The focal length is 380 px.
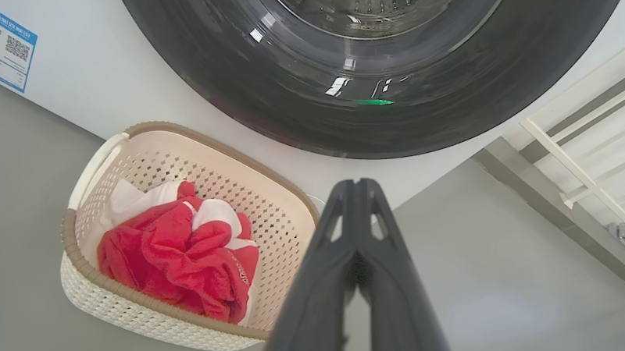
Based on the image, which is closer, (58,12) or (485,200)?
(58,12)

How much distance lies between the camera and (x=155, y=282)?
1.392ft

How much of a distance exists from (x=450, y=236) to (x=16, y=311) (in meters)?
0.889

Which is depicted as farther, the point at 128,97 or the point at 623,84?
the point at 623,84

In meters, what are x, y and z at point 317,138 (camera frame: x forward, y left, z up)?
(0.445, -0.007, 0.043)

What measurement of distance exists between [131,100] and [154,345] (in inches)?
11.78

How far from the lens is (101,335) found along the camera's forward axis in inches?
18.16

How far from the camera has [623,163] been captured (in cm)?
147.3

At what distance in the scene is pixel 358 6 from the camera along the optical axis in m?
0.407

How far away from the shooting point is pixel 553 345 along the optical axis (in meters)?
1.023

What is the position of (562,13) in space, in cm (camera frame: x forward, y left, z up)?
(30.7, -22.9, 14.7)

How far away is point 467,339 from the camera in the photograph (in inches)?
32.28

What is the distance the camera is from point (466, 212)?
1144mm

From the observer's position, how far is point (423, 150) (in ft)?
1.408

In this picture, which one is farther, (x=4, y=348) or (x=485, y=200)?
(x=485, y=200)

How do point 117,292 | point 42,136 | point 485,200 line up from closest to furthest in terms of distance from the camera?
point 117,292
point 42,136
point 485,200

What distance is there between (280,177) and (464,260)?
0.653 metres

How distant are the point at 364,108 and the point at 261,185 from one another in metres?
0.214

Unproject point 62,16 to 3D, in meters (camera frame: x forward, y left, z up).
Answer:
(0.428, 0.280, 0.177)

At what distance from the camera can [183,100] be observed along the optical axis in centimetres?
49.2

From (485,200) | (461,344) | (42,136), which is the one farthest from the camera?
(485,200)

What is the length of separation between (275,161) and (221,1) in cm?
23.5

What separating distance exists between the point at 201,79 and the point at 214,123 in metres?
0.101
